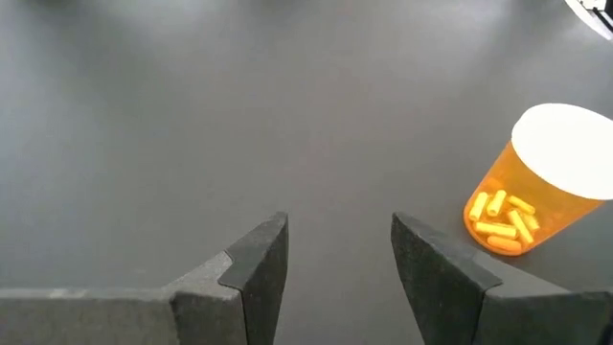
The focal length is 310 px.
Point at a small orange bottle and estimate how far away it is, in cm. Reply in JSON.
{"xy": [546, 185], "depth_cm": 11.7}
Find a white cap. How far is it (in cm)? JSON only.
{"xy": [562, 134], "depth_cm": 12.4}
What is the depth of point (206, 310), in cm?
4.6
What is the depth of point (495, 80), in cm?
25.4
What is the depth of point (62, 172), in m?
0.19
